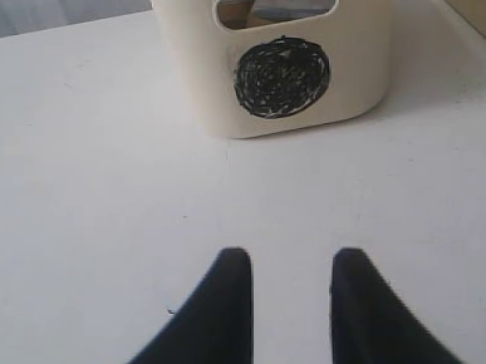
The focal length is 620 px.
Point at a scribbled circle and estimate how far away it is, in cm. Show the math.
Location: (283, 73)
Endpoints: (237, 93), (328, 61)
Size in the image = sqrt((328 - 237)^2 + (93 - 61)^2) = 96 px
Real size ≈ 7.2 cm
Depth = focal length * real size / size in the image = 620 * 7.2 / 96 = 46.5 cm
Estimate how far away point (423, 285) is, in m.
0.346
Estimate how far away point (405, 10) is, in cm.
64.2
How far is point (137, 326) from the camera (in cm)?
35.2
